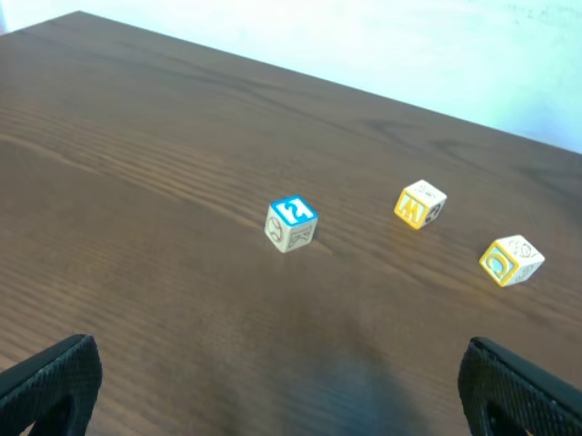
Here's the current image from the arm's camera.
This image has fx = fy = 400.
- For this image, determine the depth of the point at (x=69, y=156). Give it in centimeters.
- It's about 35.6 centimeters away.
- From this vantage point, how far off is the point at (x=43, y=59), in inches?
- The point at (x=43, y=59) sits about 19.2 inches away.
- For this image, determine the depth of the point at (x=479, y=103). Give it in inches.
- Roughly 23.0 inches.
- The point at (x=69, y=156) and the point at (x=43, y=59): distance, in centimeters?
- Approximately 22.5 centimeters.
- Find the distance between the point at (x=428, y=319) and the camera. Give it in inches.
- Approximately 11.6 inches.
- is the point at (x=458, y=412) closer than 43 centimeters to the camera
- yes
